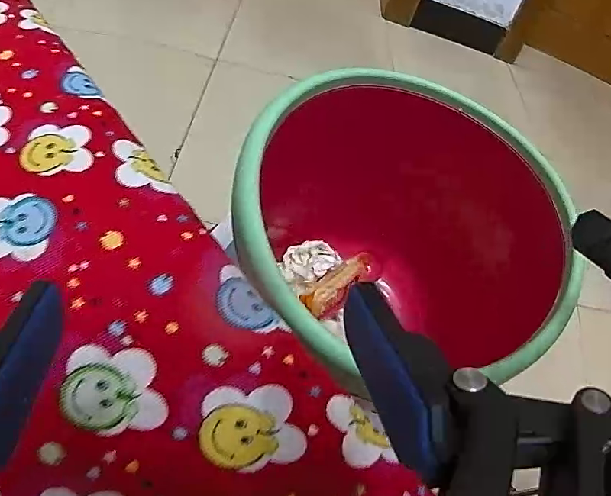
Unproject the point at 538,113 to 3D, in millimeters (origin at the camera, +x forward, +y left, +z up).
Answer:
(1410, -807, 408)

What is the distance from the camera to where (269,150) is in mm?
307

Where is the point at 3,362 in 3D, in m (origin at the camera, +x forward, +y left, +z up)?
(0.074, 0.055, -0.024)

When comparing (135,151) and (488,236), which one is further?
(488,236)

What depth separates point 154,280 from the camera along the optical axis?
0.613 ft

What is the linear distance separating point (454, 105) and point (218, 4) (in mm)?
1172

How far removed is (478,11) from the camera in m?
1.401

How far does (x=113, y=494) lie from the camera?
14.1 cm

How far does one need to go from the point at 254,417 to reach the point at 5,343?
112mm

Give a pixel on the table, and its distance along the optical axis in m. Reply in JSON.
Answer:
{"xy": [139, 271], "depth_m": 0.187}

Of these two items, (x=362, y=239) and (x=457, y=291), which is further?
(x=362, y=239)

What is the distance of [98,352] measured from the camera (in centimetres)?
16.5

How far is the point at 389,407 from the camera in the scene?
9.3 cm

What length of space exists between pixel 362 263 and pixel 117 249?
0.361 meters

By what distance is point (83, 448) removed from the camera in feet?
0.480

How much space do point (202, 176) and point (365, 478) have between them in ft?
2.708

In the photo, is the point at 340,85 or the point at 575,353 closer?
the point at 340,85

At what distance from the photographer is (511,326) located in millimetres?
327
